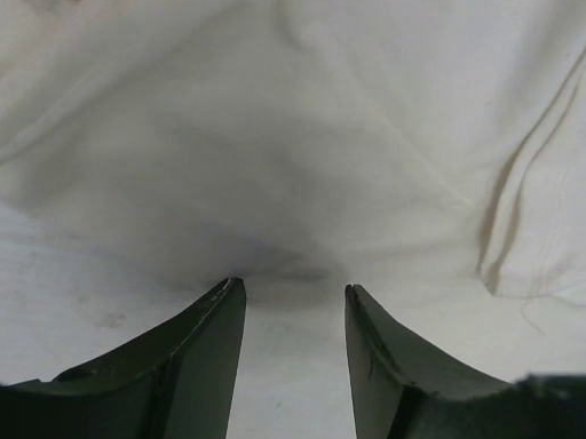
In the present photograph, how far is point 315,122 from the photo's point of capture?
0.436ft

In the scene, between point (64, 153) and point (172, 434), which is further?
point (64, 153)

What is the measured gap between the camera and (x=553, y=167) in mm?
162

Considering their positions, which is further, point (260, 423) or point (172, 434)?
point (260, 423)

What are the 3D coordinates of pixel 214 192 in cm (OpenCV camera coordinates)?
(-2.3, -0.8, 13.7)

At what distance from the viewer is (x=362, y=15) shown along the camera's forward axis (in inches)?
4.75

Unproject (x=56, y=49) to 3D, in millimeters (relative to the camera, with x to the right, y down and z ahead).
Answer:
(-55, -40, 108)

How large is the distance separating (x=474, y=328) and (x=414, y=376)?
0.144 meters

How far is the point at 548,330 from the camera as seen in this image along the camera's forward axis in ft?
0.703

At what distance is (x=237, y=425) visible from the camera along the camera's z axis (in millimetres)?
196

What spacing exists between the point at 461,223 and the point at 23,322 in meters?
0.154

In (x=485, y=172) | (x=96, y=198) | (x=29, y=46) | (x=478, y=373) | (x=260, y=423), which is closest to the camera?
(x=478, y=373)

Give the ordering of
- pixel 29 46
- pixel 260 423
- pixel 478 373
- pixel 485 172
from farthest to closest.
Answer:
pixel 260 423
pixel 485 172
pixel 29 46
pixel 478 373

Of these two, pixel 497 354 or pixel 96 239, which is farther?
pixel 497 354

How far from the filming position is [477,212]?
16.5 centimetres

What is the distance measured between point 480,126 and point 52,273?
14.3cm

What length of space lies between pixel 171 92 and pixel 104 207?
1.54 inches

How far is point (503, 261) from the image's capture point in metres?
0.181

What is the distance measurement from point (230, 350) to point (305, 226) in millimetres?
47

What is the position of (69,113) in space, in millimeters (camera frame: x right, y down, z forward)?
(-56, -26, 115)

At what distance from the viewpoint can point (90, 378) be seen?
0.231 feet

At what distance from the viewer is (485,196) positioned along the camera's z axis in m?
0.162

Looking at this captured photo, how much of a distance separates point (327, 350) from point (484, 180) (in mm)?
91
